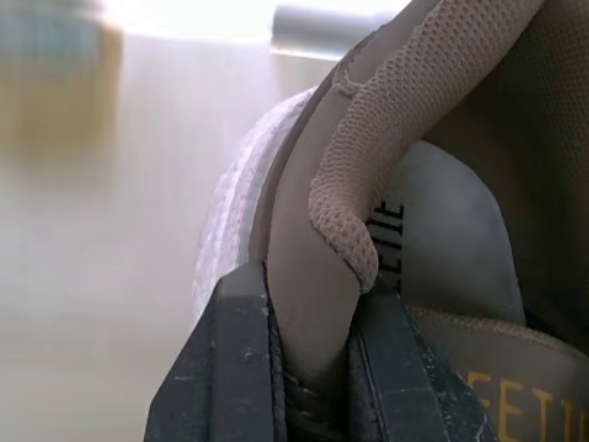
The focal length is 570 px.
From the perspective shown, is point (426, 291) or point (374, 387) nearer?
point (374, 387)

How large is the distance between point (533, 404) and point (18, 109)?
1.055 feet

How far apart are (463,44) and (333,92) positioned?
0.070 feet

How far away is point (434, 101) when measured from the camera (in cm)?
7.9

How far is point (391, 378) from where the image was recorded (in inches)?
2.61

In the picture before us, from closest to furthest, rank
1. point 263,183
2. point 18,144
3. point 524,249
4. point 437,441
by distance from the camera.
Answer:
point 437,441 < point 263,183 < point 524,249 < point 18,144

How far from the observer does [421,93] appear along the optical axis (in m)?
0.08

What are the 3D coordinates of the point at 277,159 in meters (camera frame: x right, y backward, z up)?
(-0.003, -0.091, 0.010)

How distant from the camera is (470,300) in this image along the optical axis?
0.383 ft

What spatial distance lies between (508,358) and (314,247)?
42mm

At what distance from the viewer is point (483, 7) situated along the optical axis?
74 mm

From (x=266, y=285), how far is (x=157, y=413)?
0.02 metres

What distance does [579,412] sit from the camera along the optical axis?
0.09 metres

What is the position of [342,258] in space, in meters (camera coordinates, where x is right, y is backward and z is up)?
(0.006, -0.070, -0.005)

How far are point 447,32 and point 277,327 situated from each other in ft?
0.14

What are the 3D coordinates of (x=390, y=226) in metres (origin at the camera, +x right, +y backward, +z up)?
(0.019, -0.115, -0.001)

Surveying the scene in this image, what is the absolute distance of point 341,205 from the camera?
0.07 m

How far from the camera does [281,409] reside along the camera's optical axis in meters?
0.06

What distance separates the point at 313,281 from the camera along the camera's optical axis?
0.07 m

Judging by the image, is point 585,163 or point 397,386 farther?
point 585,163

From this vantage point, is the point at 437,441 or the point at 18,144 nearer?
the point at 437,441

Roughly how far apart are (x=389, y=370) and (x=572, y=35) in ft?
0.18

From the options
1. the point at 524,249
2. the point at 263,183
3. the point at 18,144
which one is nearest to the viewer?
the point at 263,183
